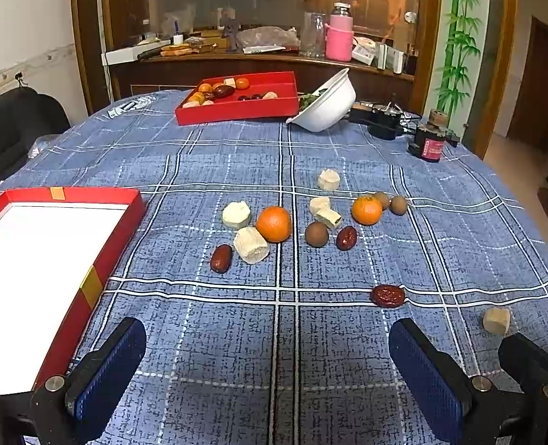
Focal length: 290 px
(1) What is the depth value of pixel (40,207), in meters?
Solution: Pixel (40,207) sits about 0.298 meters away.
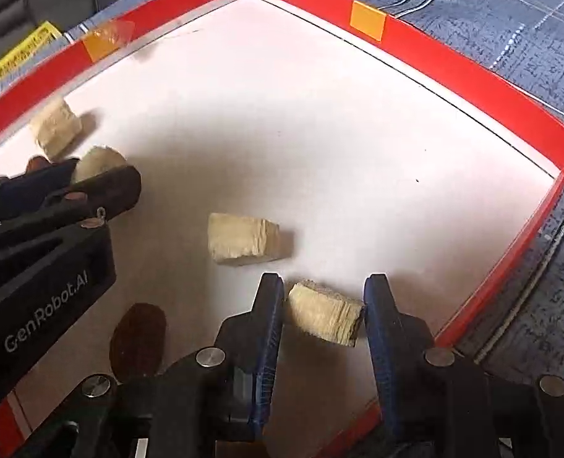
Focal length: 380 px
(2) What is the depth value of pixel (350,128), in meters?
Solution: Pixel (350,128) sits about 0.168 meters away.
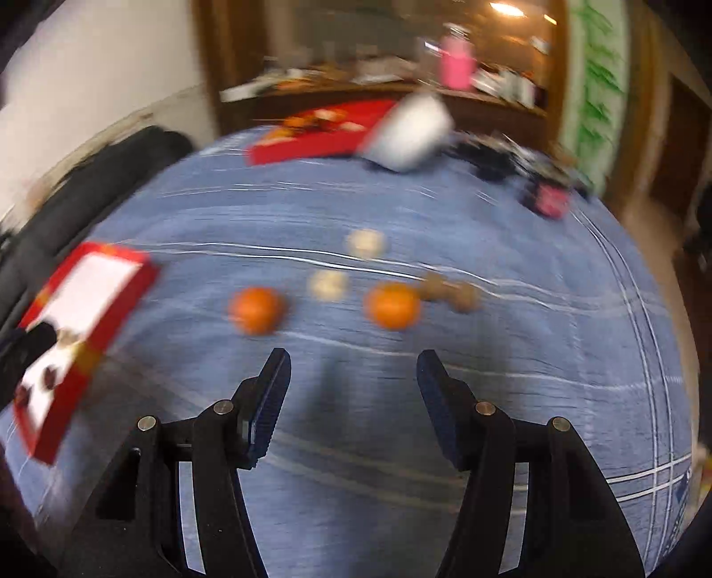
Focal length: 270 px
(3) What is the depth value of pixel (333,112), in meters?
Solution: Pixel (333,112) sits about 0.499 meters away.
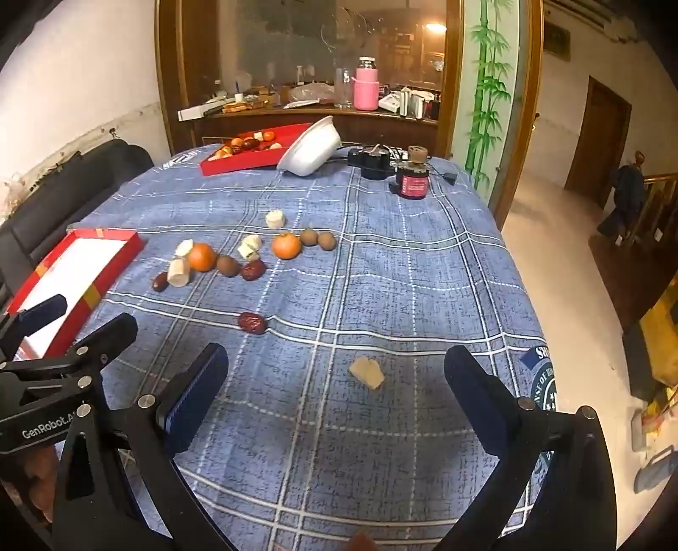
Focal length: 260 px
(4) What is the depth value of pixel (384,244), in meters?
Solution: Pixel (384,244) sits about 0.321 meters away.
